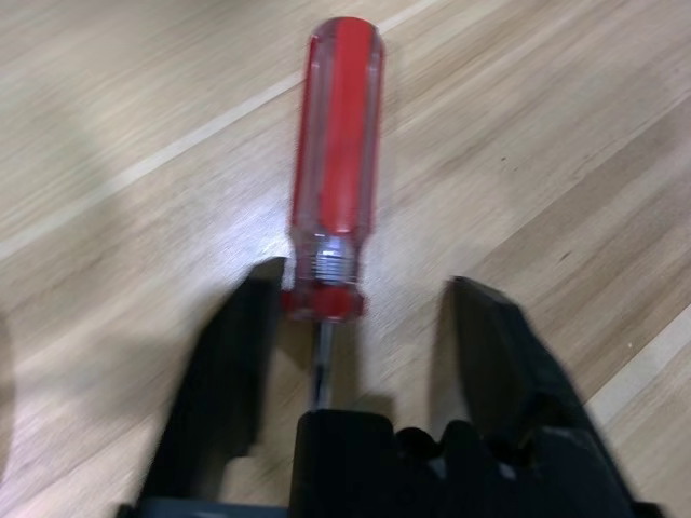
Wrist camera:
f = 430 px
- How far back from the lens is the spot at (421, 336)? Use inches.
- That's 5 inches.
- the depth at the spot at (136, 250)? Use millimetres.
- Its depth is about 119 millimetres.
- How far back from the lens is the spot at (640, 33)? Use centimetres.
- Close to 14 centimetres.
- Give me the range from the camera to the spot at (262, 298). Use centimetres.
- It's roughly 10 centimetres from the lens.
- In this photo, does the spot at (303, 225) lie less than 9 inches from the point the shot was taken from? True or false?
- True
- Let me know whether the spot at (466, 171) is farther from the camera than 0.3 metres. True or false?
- False
